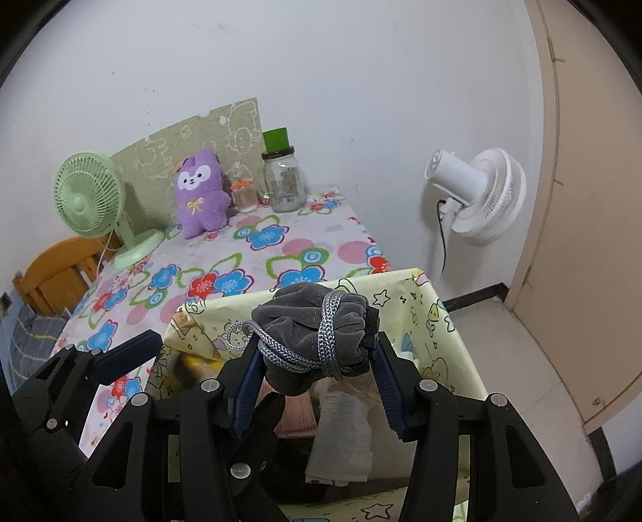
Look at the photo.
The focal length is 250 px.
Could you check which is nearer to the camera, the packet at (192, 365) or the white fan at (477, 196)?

The packet

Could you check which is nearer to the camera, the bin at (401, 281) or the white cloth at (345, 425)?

The white cloth

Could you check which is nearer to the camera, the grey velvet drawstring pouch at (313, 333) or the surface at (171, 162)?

The grey velvet drawstring pouch at (313, 333)

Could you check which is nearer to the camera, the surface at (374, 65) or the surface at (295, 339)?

The surface at (295, 339)

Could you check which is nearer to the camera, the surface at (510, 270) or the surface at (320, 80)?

The surface at (320, 80)

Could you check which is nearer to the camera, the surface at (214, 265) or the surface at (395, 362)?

The surface at (395, 362)

